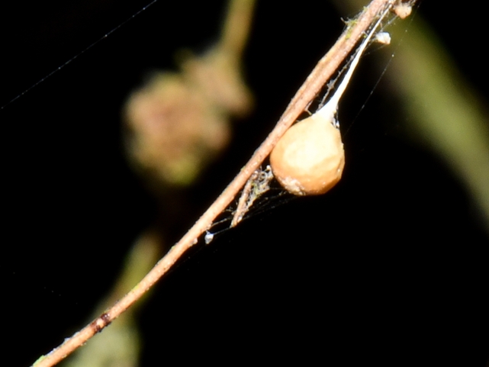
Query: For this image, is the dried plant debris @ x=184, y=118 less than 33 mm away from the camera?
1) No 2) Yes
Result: 1
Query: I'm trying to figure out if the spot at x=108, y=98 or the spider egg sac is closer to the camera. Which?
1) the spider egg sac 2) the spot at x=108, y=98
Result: 1
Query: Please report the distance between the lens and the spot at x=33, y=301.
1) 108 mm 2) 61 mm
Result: 2
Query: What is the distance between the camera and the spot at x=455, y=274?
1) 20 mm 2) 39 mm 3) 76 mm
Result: 3
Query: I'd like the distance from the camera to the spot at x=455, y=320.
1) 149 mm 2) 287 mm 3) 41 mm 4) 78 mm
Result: 4
